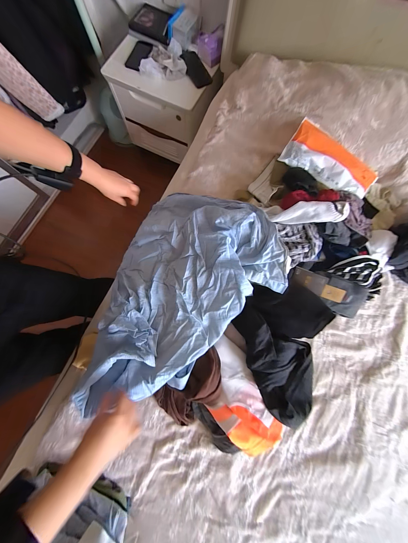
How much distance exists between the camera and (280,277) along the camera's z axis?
1.649 feet

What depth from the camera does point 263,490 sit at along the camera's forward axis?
0.471 meters

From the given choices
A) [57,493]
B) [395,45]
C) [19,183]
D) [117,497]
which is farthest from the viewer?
[19,183]

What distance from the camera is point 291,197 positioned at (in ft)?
1.662

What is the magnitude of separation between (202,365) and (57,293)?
0.413 meters

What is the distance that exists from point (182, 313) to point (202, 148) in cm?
56.2

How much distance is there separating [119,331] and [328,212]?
1.908 feet

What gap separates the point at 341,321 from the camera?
1.814 feet

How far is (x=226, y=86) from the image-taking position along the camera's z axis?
73.3cm

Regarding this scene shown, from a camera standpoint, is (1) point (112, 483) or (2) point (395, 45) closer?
(1) point (112, 483)

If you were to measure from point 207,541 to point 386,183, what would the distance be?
1031 mm

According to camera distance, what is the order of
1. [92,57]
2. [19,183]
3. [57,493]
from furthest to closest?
[92,57], [19,183], [57,493]

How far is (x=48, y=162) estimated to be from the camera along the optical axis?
0.369 m

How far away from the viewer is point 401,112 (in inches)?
20.93

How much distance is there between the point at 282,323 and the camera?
1.624 ft

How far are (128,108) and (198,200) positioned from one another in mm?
802

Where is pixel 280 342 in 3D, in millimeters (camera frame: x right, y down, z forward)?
(192, 178, 496)

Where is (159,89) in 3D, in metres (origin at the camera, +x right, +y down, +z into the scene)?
(-0.191, -0.778, 0.842)

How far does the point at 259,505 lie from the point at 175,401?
1.002 ft

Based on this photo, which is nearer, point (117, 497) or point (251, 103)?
point (117, 497)

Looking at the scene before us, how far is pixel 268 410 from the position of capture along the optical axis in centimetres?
45.1

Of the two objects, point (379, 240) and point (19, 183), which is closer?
point (379, 240)

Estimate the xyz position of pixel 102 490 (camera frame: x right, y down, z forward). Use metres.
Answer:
(-0.232, 0.501, 0.452)
